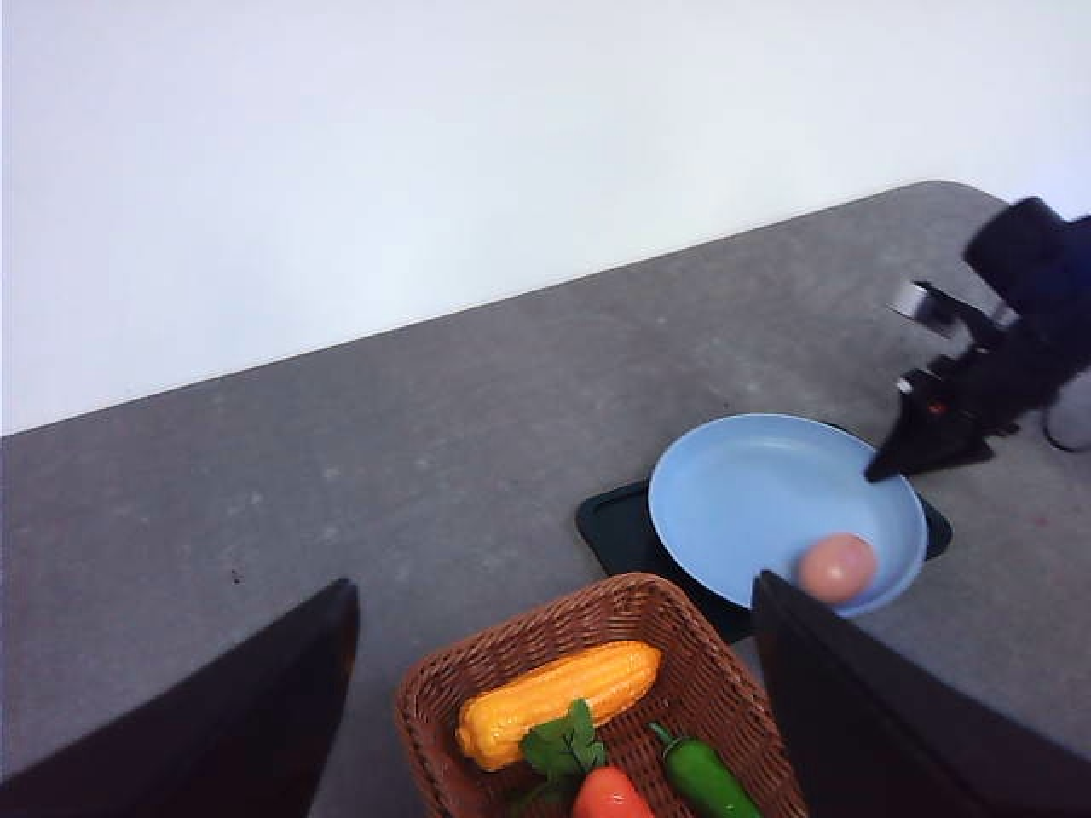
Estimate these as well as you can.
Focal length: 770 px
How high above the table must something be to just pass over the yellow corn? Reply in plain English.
It reaches 6.6 cm.
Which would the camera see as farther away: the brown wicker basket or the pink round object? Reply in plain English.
That's the pink round object.
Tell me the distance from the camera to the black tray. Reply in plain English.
Around 63.9 cm.
